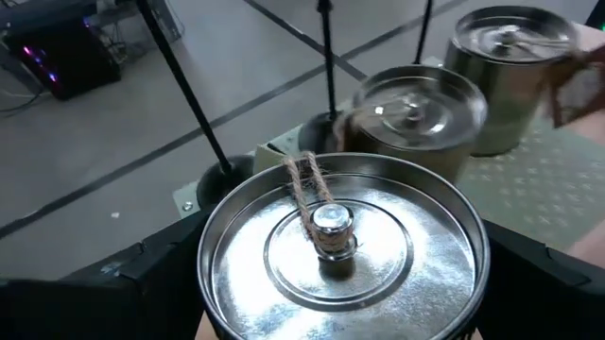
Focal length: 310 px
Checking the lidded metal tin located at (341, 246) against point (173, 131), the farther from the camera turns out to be point (173, 131).
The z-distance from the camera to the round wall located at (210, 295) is 79 mm.
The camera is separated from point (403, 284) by 78 mm.
